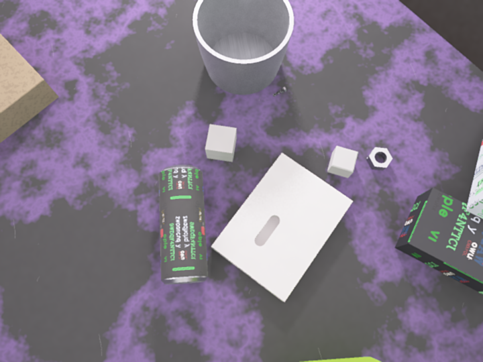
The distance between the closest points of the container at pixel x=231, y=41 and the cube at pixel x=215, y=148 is 6 cm.
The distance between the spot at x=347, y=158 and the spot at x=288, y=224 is 11 cm.
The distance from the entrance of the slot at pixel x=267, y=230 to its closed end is 1 cm.
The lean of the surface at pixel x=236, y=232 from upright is 90°.
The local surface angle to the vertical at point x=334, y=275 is 90°.
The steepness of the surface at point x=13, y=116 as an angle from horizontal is 90°.
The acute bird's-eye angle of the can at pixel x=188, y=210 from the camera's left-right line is 86°.
